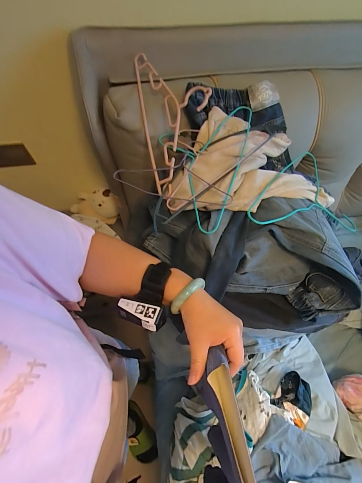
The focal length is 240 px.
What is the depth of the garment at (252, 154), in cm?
54.0
